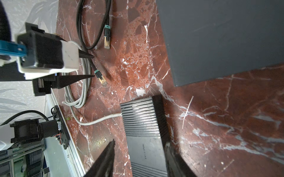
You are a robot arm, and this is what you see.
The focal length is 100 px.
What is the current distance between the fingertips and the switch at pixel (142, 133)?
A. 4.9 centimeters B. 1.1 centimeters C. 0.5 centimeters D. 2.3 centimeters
A. 4.9 centimeters
